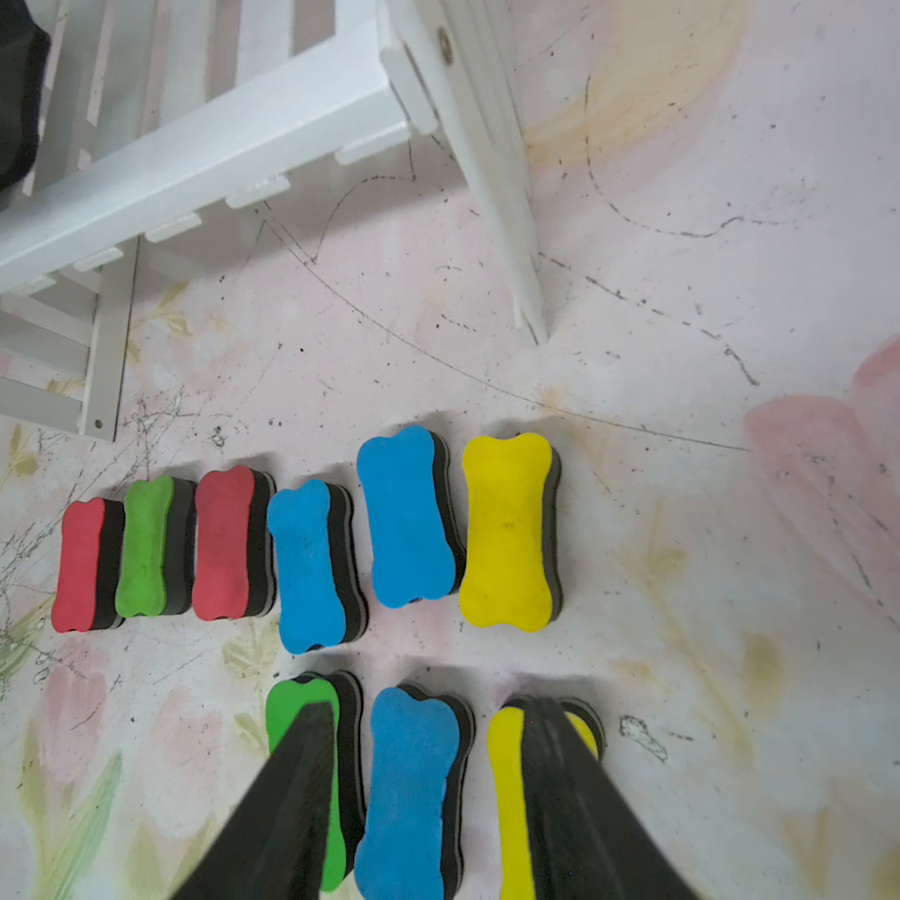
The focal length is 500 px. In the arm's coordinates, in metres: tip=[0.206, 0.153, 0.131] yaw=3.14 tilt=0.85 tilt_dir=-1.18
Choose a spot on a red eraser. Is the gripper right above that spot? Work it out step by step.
Red eraser: at (96, 517)
Going straight down, the gripper lands at: (545, 666)
Error right in the image: about -0.253 m
Error up in the image: about 0.067 m
Image right, in the arm's axes = (cos(yaw), sin(yaw)) = (cos(3.14), sin(3.14)) = (-1.000, 0.002)
Image up, in the arm's axes = (-sin(yaw), cos(yaw)) = (-0.002, -1.000)
Move = error right * image right + error up * image up = -0.253 * (-1.000, 0.002) + 0.067 * (-0.002, -1.000) = (0.253, -0.068) m
Goal = tip + move = (0.206, 0.153) + (0.253, -0.068) = (0.459, 0.085) m
Distance to move = sqrt(0.253^2 + (-0.068)^2) = 0.262 m
Lined up (within 0.02 m)? 0.262 >= 0.02, so no
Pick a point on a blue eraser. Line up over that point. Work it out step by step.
Blue eraser: at (406, 460)
Going straight down, the gripper lands at: (545, 666)
Error right in the image: about -0.051 m
Error up in the image: about 0.078 m
Image right, in the arm's axes = (cos(yaw), sin(yaw)) = (cos(3.14), sin(3.14)) = (-1.000, 0.002)
Image up, in the arm's axes = (-sin(yaw), cos(yaw)) = (-0.002, -1.000)
Move = error right * image right + error up * image up = -0.051 * (-1.000, 0.002) + 0.078 * (-0.002, -1.000) = (0.051, -0.078) m
Goal = tip + move = (0.206, 0.153) + (0.051, -0.078) = (0.257, 0.075) m
Distance to move = sqrt(0.051^2 + (-0.078)^2) = 0.093 m
Lined up already (within 0.02 m)? 0.093 >= 0.02, so no
